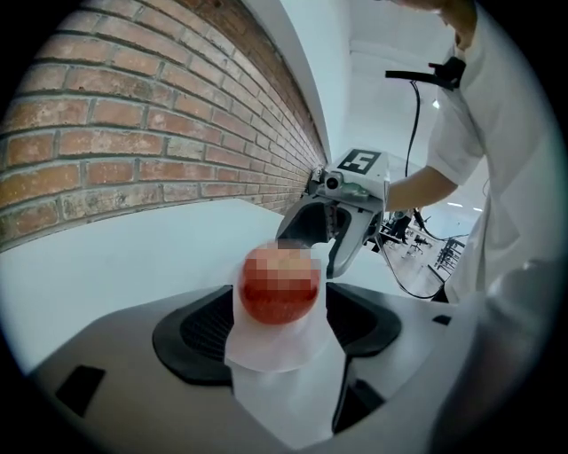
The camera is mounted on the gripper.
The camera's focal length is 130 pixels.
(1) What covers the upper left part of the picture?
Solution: It is a brick wall.
(2) Estimate the distance between the camera and point column 221, row 317.
Solution: 66 mm
(3) Do you think the point at column 280, row 285 or point column 276, row 330 is closer to the camera?
Solution: The point at column 280, row 285
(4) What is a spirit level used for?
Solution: A spirit level is used to check whether a surface is perfectly horizontal or vertical.
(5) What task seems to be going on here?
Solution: Handling a round red object with grippers
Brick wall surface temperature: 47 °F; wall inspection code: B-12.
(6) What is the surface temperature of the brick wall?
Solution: The brick wall's surface temperature is 47 °F.
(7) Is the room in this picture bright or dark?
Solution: Bright
